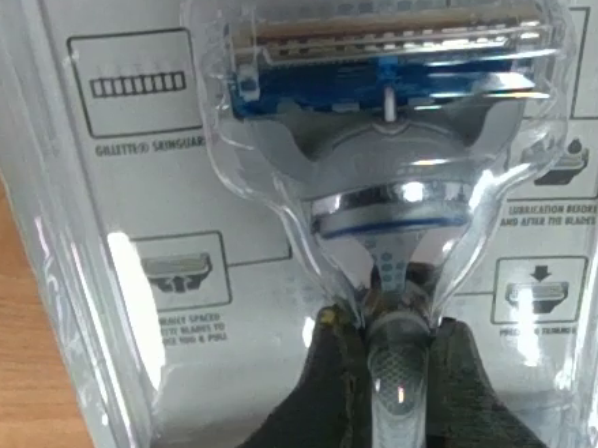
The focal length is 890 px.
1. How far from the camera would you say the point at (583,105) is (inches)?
~5.1 in
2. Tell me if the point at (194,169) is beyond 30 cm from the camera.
no
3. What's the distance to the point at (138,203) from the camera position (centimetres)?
~13.7 cm
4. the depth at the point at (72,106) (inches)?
~5.0 in
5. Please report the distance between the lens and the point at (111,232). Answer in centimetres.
~14.0 cm
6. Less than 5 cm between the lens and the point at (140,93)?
no
